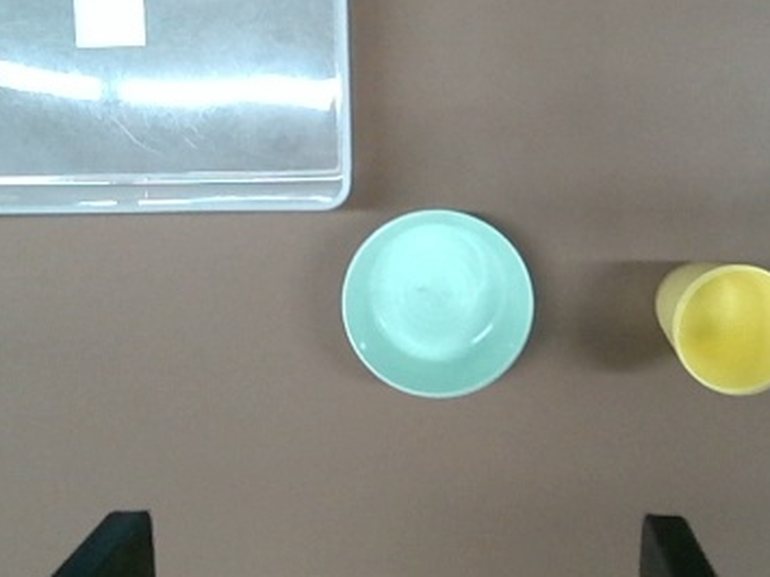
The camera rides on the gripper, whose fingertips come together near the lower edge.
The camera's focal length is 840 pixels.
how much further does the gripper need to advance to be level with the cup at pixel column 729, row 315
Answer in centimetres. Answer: around 39.2 cm
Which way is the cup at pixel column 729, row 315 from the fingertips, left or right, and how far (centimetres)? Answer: 19.5 cm right
